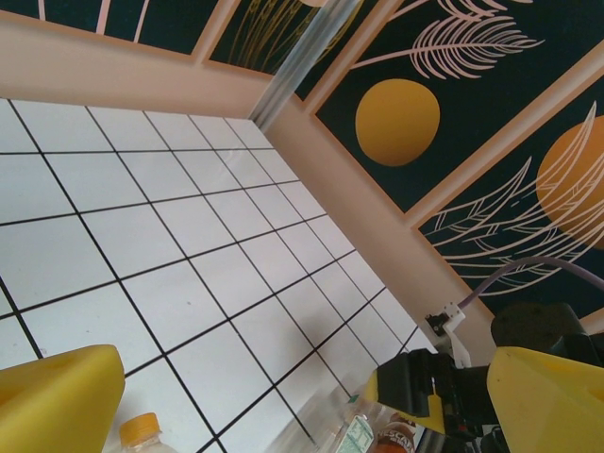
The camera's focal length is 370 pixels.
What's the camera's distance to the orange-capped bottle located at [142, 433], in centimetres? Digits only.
30
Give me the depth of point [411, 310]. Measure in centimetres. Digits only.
83
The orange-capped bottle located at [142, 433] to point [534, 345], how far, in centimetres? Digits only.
33
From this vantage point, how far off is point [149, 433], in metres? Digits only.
0.31
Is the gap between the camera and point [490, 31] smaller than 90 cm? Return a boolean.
True
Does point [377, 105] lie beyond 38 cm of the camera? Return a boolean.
True
